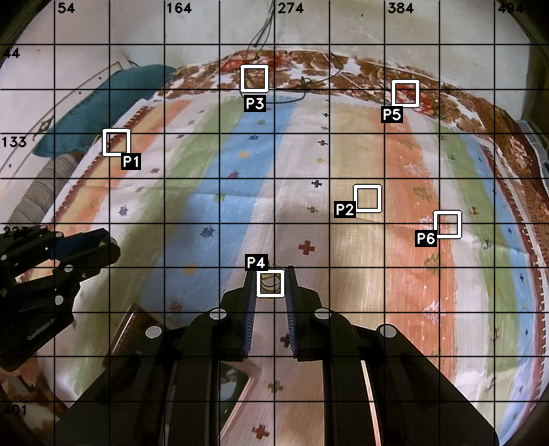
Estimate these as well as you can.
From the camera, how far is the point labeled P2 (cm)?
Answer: approximately 30.1cm
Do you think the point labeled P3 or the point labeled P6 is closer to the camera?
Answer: the point labeled P6
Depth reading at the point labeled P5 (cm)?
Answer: approximately 49.8cm
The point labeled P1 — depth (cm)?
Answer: approximately 50.4cm
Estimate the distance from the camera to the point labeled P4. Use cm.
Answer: approximately 11.7cm
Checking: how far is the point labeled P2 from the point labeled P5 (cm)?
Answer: approximately 53.1cm
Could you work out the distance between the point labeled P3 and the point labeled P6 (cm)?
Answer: approximately 71.3cm
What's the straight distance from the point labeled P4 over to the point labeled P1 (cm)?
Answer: approximately 70.2cm
